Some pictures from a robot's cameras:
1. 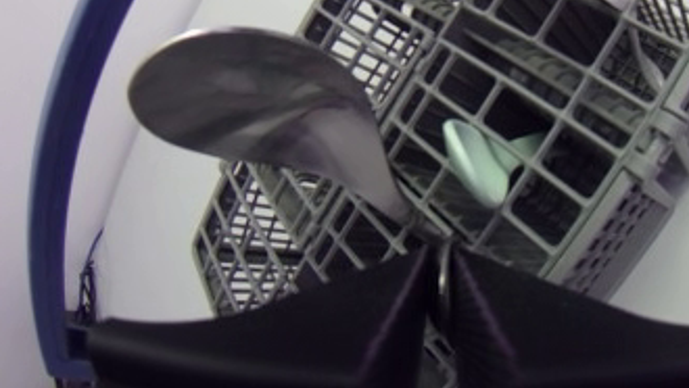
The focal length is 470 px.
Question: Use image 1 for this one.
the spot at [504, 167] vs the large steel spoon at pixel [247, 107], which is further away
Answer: spot at [504, 167]

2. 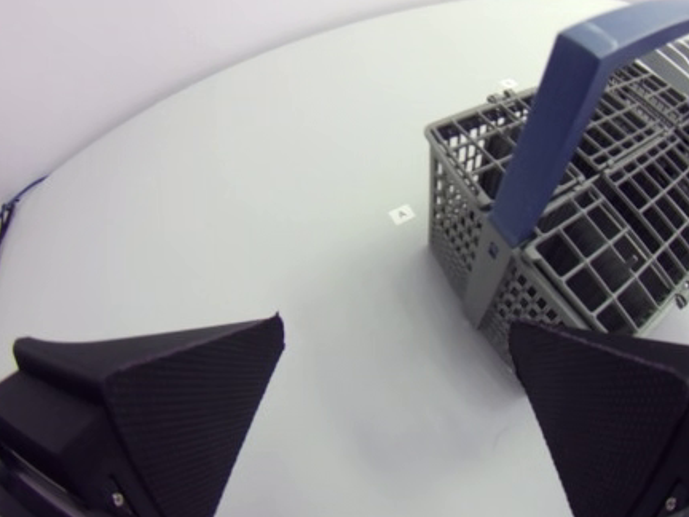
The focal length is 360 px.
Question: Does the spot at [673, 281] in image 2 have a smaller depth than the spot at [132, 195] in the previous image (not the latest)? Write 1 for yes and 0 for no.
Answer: 1

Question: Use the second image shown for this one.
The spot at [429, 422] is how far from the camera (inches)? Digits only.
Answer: 8.5

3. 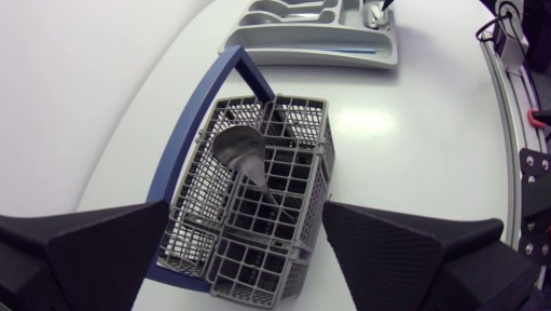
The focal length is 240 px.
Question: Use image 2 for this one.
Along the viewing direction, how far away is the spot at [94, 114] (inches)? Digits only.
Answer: 17.6

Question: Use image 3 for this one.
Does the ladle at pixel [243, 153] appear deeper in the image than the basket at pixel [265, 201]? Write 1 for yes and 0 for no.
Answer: 0

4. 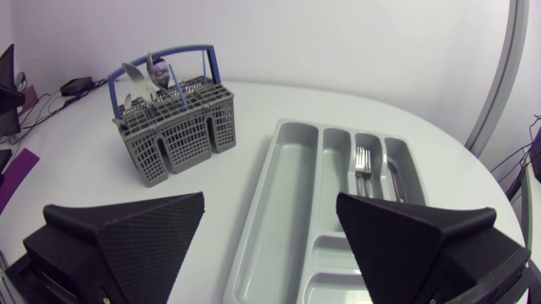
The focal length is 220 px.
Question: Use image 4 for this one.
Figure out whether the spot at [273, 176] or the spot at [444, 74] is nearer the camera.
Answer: spot at [273, 176]

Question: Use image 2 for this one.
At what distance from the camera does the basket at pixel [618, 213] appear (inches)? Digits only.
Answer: 5.2

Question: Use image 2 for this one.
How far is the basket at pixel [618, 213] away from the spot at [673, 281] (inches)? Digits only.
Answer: 1.7

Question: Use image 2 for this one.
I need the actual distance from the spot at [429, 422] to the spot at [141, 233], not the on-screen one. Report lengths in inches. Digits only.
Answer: 12.8

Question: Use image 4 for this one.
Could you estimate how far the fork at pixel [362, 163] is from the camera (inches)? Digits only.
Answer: 16.1

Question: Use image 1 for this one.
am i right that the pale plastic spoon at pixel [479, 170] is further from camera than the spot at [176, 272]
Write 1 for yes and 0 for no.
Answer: 0

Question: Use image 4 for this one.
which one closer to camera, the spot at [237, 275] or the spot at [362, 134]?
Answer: spot at [237, 275]

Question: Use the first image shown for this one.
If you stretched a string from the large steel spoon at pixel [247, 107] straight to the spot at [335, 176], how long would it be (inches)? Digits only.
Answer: 1.2

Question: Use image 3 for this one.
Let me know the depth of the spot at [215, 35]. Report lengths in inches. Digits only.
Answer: 24.7

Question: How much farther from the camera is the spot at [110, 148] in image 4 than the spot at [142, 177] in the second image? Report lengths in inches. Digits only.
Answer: 2.4

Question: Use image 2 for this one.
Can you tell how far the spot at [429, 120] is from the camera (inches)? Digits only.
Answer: 13.7

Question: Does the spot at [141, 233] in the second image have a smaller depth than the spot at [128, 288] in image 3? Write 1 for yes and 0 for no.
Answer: 0

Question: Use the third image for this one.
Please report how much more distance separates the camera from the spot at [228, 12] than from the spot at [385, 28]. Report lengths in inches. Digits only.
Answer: 10.1

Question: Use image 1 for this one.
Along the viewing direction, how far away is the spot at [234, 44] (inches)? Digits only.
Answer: 3.1

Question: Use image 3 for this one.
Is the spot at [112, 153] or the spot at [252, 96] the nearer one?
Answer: spot at [252, 96]

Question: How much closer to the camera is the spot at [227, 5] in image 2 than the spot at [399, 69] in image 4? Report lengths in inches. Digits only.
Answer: 7.5

